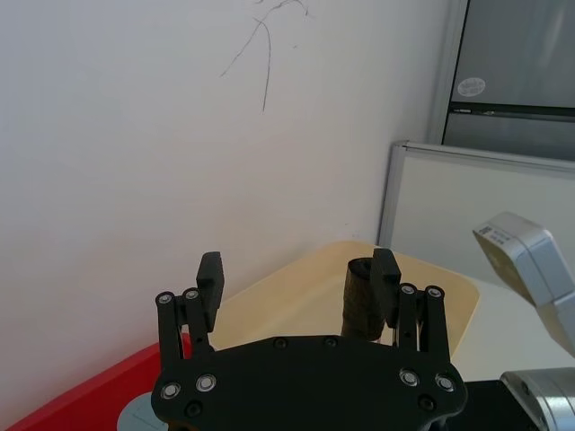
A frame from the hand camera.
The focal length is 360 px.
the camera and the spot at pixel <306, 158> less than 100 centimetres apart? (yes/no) yes
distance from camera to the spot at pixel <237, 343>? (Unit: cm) ~48.4 centimetres
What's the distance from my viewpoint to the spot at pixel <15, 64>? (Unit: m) ~0.245 metres
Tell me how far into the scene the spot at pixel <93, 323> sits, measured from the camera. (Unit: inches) ~13.9 inches
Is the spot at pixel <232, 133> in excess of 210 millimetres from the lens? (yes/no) yes
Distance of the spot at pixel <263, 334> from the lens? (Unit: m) ~0.514 metres
